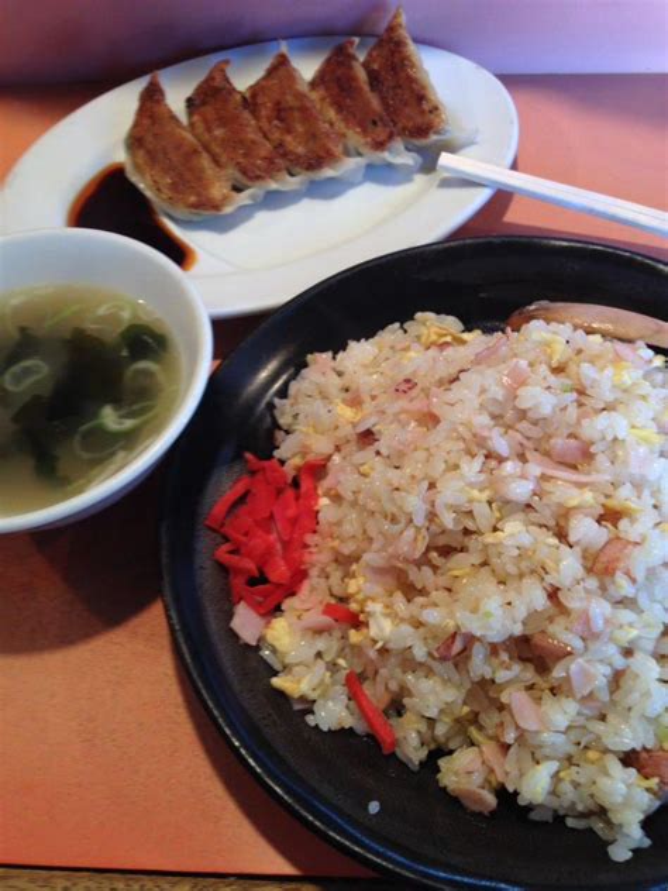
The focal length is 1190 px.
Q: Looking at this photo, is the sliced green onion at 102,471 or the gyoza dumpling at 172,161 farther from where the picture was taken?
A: the gyoza dumpling
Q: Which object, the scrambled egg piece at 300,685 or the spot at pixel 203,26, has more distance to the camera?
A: the spot at pixel 203,26
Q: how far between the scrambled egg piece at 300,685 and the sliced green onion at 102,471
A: around 102 millimetres
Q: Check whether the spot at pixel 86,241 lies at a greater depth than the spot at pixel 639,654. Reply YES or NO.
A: YES
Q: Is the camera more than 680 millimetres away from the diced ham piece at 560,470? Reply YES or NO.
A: NO
